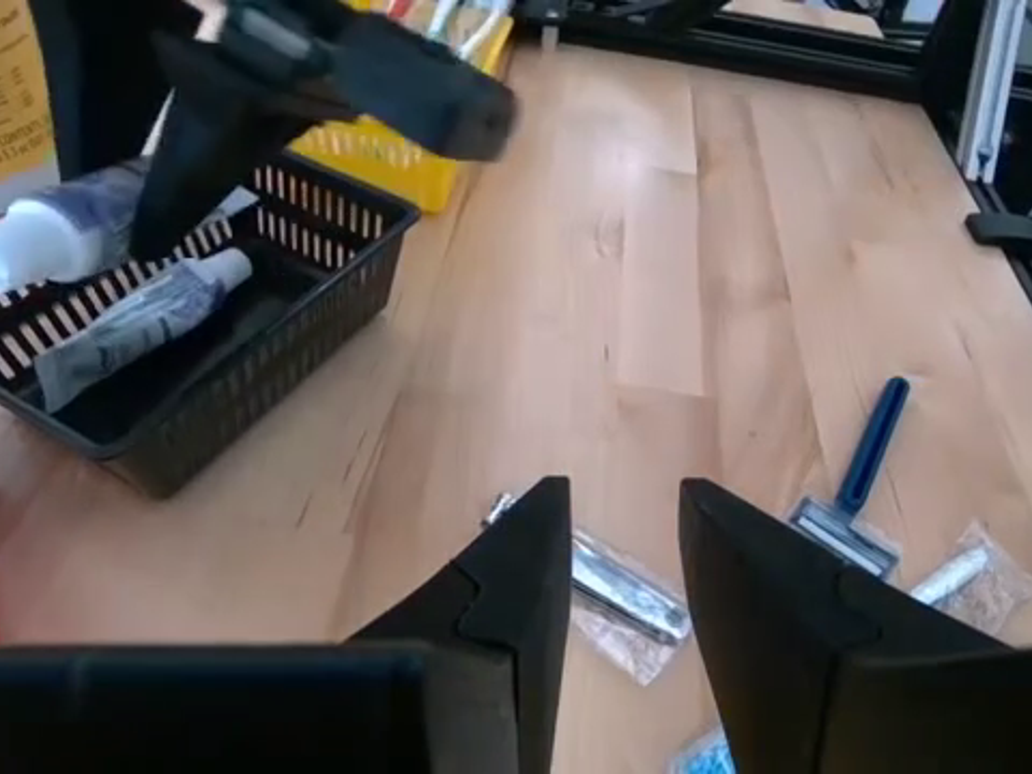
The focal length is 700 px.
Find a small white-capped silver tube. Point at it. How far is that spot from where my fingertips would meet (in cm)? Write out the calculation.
Where the fingertips would meet: at (629, 515), depth ≈ 11.0 cm
Small white-capped silver tube: at (56, 233), depth ≈ 17.0 cm
Ahead = object depth - fingertip depth = 17.0 - 11.0 = 6.0 cm
Right of the fingertips ≈ -13.5 cm
Down from the fingertips ≈ -5.9 cm
Distance = √(ahead² + right² + down²) = √(6.0² + (-13.5)² + (-5.9)²) = 15.9 cm
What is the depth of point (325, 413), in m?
0.282
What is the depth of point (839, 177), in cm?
46.5
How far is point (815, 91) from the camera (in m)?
0.551
